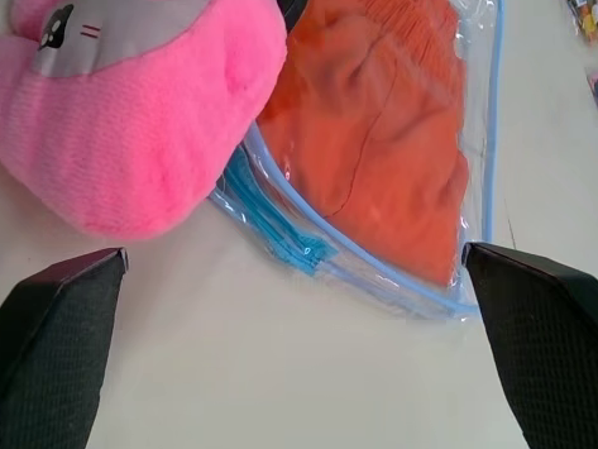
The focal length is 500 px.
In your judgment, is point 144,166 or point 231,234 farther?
point 231,234

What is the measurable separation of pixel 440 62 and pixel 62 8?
238mm

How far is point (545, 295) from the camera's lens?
0.076 meters

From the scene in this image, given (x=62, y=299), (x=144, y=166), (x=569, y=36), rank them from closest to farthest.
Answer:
1. (x=62, y=299)
2. (x=144, y=166)
3. (x=569, y=36)

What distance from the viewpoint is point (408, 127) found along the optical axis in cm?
27.3

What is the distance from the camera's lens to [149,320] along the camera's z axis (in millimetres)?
173

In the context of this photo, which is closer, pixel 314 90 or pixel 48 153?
pixel 48 153

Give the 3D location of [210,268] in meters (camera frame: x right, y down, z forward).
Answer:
(-0.035, 0.017, 0.194)

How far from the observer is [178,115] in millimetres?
123

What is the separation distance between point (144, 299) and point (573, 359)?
0.139 meters

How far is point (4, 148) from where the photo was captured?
0.129 meters

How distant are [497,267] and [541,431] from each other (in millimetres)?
29

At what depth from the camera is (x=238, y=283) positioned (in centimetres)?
20.0

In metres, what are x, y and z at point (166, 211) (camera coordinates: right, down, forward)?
(-0.035, -0.003, 0.128)

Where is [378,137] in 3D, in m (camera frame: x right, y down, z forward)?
(0.040, -0.044, 0.253)

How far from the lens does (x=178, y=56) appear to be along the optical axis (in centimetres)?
12.2

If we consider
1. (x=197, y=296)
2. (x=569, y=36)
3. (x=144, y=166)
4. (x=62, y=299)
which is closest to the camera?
(x=62, y=299)

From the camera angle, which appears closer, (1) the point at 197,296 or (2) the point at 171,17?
(2) the point at 171,17

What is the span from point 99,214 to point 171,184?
0.020 m

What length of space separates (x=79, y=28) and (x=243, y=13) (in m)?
0.045

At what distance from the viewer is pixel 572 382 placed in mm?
70

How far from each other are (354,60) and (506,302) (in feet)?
0.630

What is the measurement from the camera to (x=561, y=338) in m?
0.072
